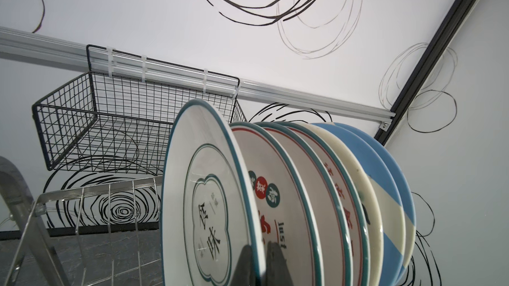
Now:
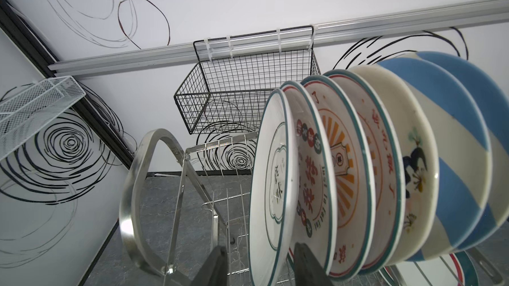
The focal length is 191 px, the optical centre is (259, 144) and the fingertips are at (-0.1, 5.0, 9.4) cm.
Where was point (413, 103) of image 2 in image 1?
[356, 163]
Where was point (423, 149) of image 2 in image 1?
[365, 205]
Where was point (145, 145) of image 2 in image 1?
out of view
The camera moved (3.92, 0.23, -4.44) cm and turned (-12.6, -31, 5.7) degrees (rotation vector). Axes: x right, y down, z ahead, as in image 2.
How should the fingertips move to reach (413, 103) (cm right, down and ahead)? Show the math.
Match in image 1: (356, 163)
Lens distortion: small
With the camera's turn undone = (356, 163) rotated by (12.6, 31, -5.7) degrees = (567, 94)
Disparity in x = 567 − 413 = 154 px
Pixels from centre = 567 − 259 = 308 px
Depth = (focal length × move right − pixels from centre × move ahead) / disparity = (191 × 3.92 − 308 × (-4.44)) / 154 = (748.72 − (-1367.52)) / 154 = 2116.24 / 154 = 13.7 cm
Right of the camera ≈ 11.1 cm
Down from the camera ≈ -2.8 cm
From the fingertips = (right, down, depth) − fingertips = (11.1, -2.8, 13.7) − (-0.1, 5.0, 9.4) = (11.2, -7.8, 4.3) cm
Would closing now pinch that exact spot? no
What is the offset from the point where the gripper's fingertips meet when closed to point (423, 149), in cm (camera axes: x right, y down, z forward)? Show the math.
Match in image 1: (365, 205)
Lens distortion: small
With the camera's turn undone = (365, 205) rotated by (12.6, 31, -5.7) degrees = (582, 162)
Disparity in x = 582 − 423 = 159 px
Pixels from centre = 582 − 259 = 323 px
Depth = (focal length × move right − pixels from centre × move ahead) / disparity = (191 × 3.92 − 323 × (-4.44)) / 159 = (748.72 − (-1434.12)) / 159 = 2182.84 / 159 = 13.7 cm
Right of the camera = (x − centre x) × depth / focal length = (423 − 259) × 13.7 / 191 = 11.8 cm
Down from the camera = (y − centre y) × depth / focal length = (149 − 144) × 13.7 / 191 = 0.4 cm
From the fingertips = (right, down, depth) − fingertips = (11.8, 0.4, 13.7) − (-0.1, 5.0, 9.4) = (11.9, -4.6, 4.3) cm
Would closing now pinch that exact spot? no
